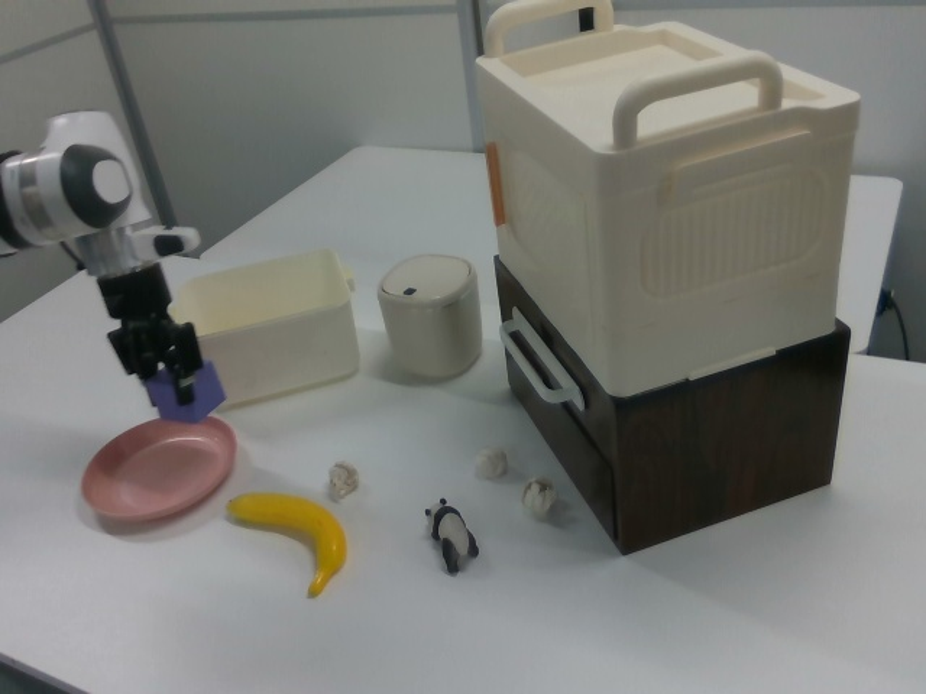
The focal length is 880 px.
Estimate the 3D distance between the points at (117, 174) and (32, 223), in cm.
10.2
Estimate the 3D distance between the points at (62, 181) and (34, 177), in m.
0.03
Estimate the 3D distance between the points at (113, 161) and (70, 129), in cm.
5.9
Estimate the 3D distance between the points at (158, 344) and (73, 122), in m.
0.27
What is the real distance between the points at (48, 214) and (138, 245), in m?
0.12
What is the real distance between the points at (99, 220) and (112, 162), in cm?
6.7
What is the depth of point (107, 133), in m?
0.98
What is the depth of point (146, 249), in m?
1.01
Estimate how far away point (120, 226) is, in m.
1.01
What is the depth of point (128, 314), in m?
1.02
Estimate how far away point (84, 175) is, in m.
0.90
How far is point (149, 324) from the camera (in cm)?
104.4
